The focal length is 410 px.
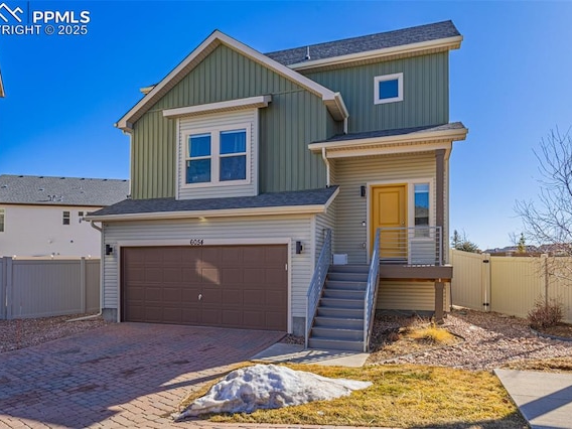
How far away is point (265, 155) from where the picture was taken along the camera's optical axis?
11375 millimetres

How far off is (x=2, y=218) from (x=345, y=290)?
1127 inches

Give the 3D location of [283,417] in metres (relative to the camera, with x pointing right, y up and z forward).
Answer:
(-0.03, -2.37, 4.77)

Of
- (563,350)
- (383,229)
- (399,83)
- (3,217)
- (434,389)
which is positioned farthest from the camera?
(3,217)

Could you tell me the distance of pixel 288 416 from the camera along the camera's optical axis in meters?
4.79

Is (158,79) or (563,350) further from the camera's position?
(158,79)

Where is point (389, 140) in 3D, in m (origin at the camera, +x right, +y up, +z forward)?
(2.57, 1.85, 10.22)

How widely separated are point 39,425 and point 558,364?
7.78 m

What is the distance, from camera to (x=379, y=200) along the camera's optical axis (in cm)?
1179

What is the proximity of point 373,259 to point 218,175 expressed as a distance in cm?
501

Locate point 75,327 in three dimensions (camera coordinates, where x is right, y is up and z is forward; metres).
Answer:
(-5.48, -2.94, 10.62)

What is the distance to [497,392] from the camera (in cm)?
558

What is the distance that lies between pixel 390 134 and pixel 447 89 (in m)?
2.46

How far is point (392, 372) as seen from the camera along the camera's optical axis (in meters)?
6.49

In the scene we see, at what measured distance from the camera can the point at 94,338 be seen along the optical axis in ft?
30.8

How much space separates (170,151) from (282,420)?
940cm

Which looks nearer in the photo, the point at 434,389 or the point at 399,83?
the point at 434,389

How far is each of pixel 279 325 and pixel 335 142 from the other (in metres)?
4.78

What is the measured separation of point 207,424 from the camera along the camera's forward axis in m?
4.71

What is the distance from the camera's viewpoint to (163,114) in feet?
39.6

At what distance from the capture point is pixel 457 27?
12398 millimetres

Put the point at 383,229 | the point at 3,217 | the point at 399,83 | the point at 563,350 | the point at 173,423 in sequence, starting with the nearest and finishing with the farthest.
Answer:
the point at 173,423
the point at 563,350
the point at 383,229
the point at 399,83
the point at 3,217

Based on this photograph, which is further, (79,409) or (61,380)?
(61,380)
